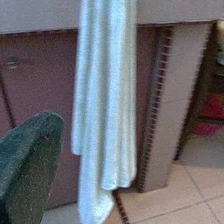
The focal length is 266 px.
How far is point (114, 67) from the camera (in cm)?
46.2
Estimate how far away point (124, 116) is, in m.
0.536
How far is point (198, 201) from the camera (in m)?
0.936
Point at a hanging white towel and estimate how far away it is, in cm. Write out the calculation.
Pixel: (106, 84)
Opposite edges: (74, 91), (135, 92)
Span in the image = sqrt((135 - 74)^2 + (92 - 91)^2) = 61 px
Real span ≈ 11.7 cm
Distance = focal length * real span / span in the image = 266 * 11.7 / 61 = 51.0 cm
